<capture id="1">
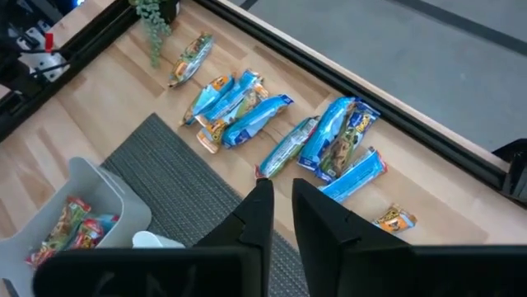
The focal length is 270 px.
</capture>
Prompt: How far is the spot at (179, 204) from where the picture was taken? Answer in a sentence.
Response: It's 41.7 centimetres away.

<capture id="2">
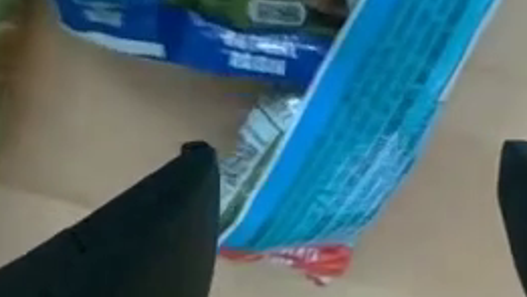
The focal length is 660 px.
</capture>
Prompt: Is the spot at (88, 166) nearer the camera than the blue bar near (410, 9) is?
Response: no

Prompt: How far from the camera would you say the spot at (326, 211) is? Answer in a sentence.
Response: It's about 13.7 centimetres away.

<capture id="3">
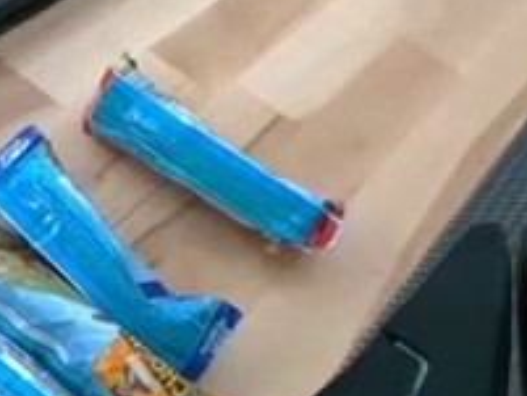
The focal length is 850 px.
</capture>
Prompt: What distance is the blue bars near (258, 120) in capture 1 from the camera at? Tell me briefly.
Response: 41.7 centimetres or so.

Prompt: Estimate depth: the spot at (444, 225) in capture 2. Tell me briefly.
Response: 15.4 centimetres, roughly.

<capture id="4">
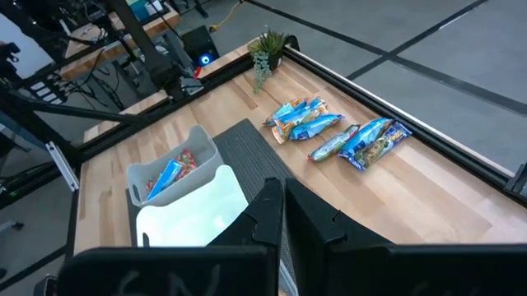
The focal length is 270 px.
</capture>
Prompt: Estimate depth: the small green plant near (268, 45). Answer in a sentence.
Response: Its depth is about 78.5 centimetres.

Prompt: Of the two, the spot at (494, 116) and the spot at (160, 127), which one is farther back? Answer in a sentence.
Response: The spot at (494, 116) is further.

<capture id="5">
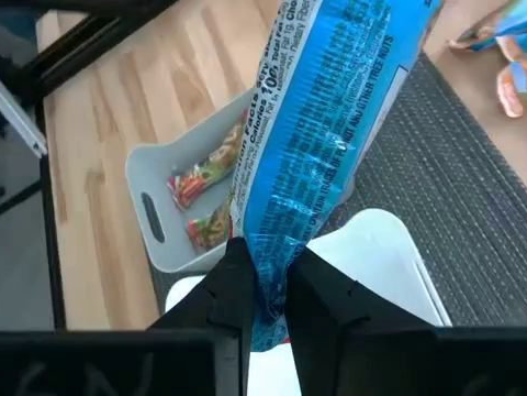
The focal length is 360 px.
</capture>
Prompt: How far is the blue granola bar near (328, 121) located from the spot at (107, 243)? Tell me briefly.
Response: approx 41.8 centimetres

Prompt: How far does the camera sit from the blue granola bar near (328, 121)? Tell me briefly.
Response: 7.9 centimetres.

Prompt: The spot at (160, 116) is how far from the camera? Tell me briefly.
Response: Estimated at 45.9 centimetres.

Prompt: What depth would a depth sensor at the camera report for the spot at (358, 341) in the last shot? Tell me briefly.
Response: Approximately 5.8 centimetres.

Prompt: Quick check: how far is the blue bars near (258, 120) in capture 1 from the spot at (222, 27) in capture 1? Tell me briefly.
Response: Estimated: 24.3 centimetres.

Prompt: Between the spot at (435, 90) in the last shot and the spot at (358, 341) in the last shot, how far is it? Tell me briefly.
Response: Somewhere around 34.1 centimetres.

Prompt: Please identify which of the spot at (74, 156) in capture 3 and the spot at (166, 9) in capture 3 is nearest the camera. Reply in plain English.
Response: The spot at (74, 156) in capture 3, by the look of it.

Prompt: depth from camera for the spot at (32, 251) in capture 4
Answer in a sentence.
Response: It's 187.1 centimetres away.

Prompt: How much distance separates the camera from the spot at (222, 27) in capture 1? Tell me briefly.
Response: 53.4 centimetres from the camera.

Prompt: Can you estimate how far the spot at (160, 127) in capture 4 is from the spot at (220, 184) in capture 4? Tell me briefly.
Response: Roughly 39.2 centimetres in a straight line.

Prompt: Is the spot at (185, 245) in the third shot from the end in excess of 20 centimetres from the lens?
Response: yes

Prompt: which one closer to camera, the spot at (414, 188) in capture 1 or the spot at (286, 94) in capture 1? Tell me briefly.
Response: The spot at (414, 188) in capture 1, I think.

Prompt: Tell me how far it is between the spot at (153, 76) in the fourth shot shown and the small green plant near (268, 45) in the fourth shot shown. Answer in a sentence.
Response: I'd say 34.2 centimetres.

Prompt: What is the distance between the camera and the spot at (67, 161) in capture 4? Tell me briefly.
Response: Maybe 78.8 centimetres.

